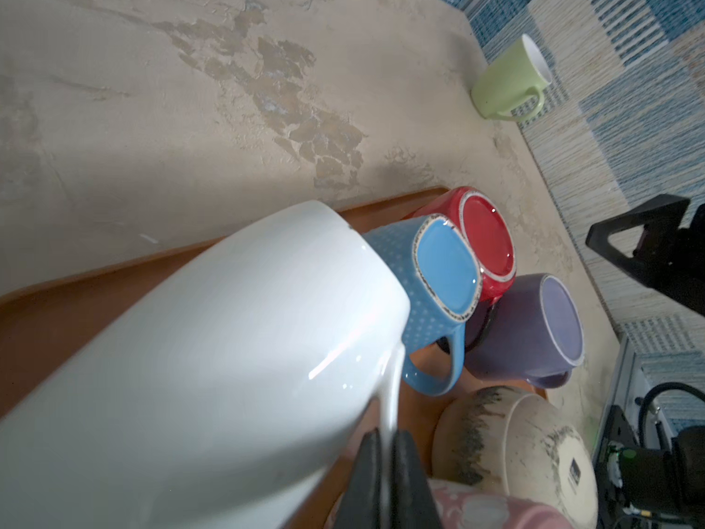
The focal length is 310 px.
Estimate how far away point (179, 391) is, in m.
0.069
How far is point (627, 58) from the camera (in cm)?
54.8
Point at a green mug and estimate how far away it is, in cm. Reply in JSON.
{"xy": [515, 78], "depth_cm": 47.4}
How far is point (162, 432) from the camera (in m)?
0.067
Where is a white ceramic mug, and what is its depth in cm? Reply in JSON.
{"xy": [193, 423], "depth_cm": 6.8}
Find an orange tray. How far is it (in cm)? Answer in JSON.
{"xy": [26, 332], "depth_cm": 13.3}
